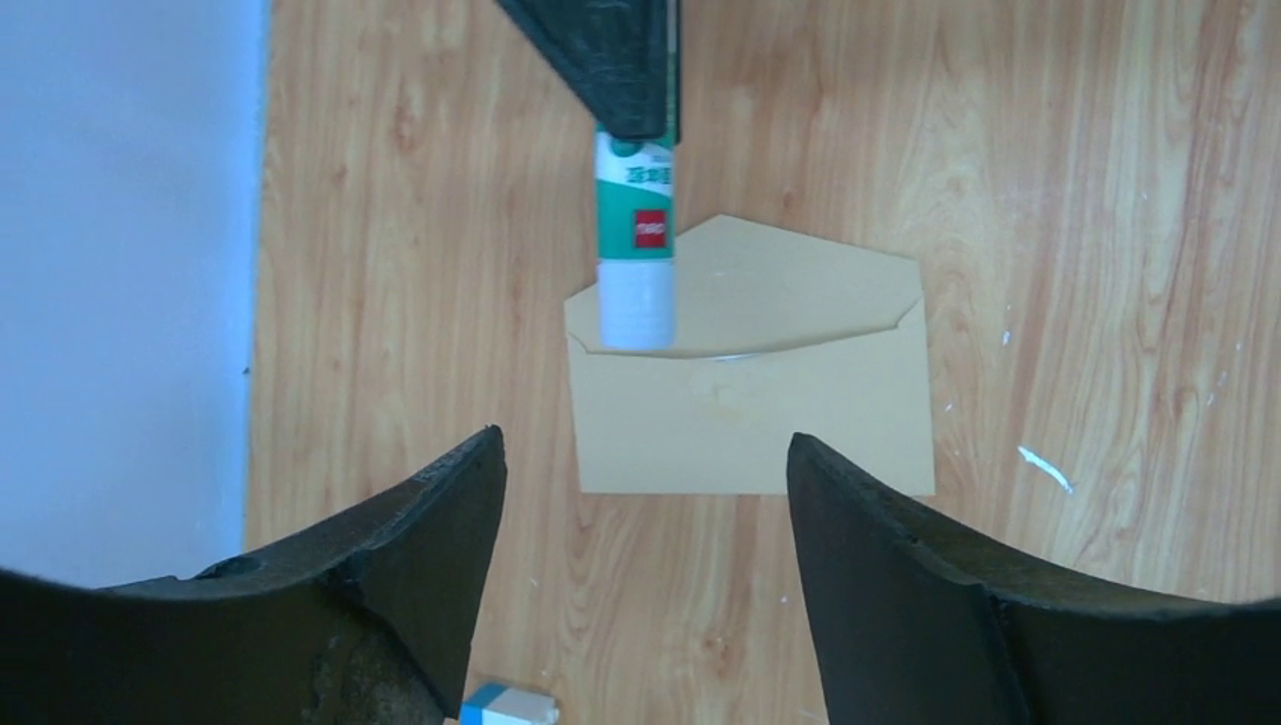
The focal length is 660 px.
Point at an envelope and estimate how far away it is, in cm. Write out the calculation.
Location: (793, 358)
Opposite edges: (568, 354), (926, 356)
Span in pixels = sqrt((926 - 568)^2 + (356 - 354)^2) = 358 px
Actual span: about 21.9 cm
Depth = focal length * actual span / span in pixels = 660 * 21.9 / 358 = 40.4 cm
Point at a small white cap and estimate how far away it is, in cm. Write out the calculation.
Location: (633, 283)
Opposite edges: (635, 262), (635, 349)
Span in pixels = 349 - 262 = 87 px
Actual span: about 2.1 cm
Depth = focal length * actual span / span in pixels = 660 * 2.1 / 87 = 15.9 cm
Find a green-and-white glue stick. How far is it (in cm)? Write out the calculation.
Location: (633, 165)
Opposite edges: (595, 176), (672, 177)
Span in pixels = sqrt((672 - 595)^2 + (177 - 176)^2) = 77 px
Actual span: about 1.8 cm
Depth = focal length * actual span / span in pixels = 660 * 1.8 / 77 = 15.4 cm
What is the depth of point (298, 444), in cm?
53.7
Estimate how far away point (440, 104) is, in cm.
47.2
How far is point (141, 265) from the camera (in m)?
0.486
